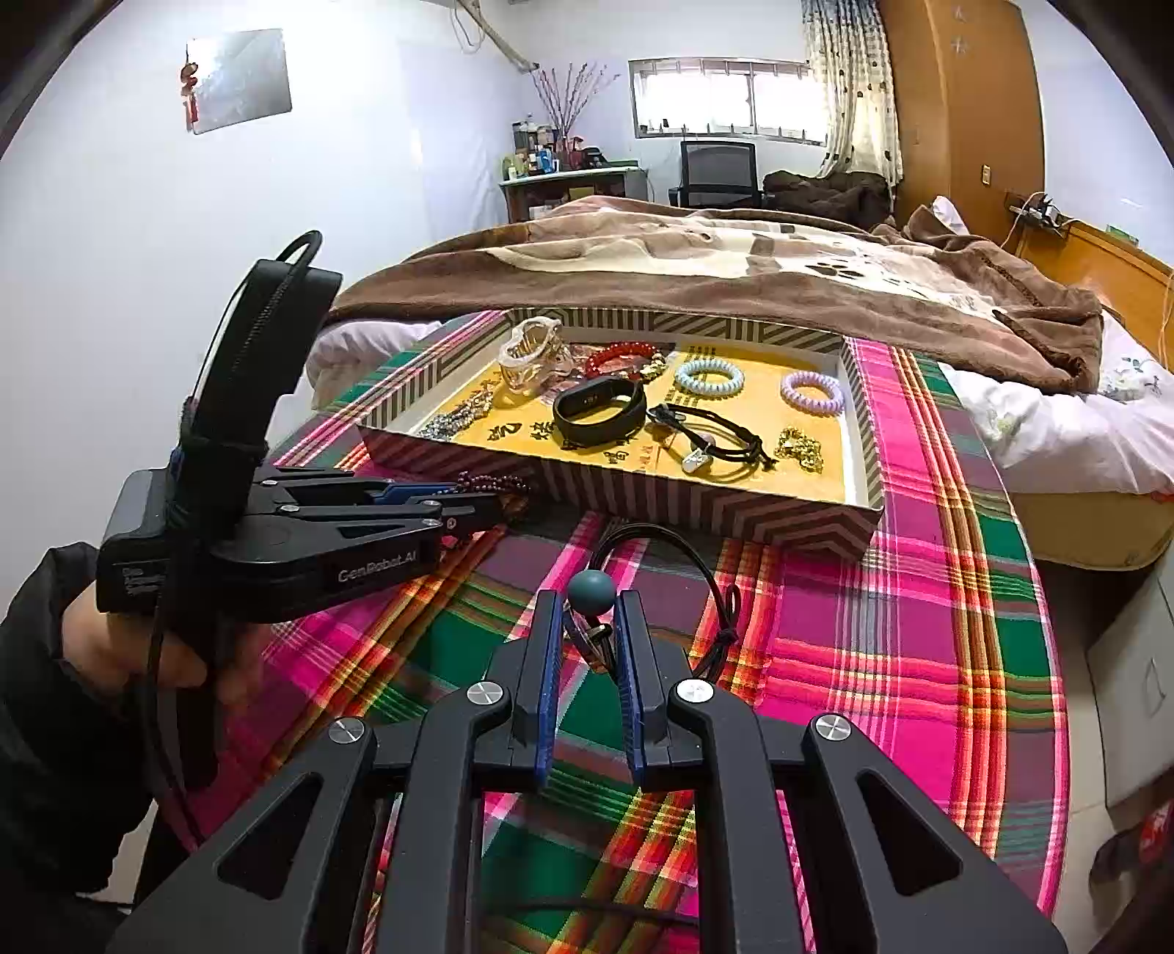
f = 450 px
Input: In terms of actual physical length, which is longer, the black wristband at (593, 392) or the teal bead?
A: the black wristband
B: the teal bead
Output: A: the black wristband
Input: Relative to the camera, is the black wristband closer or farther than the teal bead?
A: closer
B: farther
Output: B: farther
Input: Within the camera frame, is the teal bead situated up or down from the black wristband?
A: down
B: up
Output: A: down
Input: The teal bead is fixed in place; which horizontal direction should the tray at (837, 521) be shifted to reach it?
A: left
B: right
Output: A: left
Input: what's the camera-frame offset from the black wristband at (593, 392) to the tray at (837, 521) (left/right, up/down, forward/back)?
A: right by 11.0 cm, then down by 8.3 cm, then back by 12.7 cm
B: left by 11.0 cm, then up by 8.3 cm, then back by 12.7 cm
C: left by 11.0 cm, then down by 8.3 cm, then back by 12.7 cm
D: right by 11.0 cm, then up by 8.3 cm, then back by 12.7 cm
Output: A: right by 11.0 cm, then down by 8.3 cm, then back by 12.7 cm
